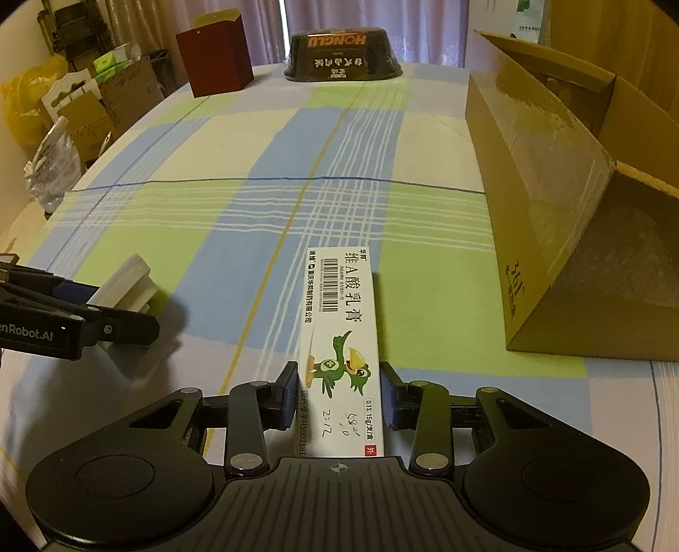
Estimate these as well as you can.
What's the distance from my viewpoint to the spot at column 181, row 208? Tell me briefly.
278mm from the camera.

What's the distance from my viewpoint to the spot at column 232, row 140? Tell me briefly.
350mm from the camera.

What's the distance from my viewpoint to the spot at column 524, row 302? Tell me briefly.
150mm from the camera.

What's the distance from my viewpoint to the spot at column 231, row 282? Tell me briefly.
217mm from the camera.

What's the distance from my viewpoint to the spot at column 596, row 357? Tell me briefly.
157mm from the camera.

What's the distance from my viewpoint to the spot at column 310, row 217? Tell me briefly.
250mm from the camera.

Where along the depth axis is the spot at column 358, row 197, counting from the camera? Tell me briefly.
262mm.

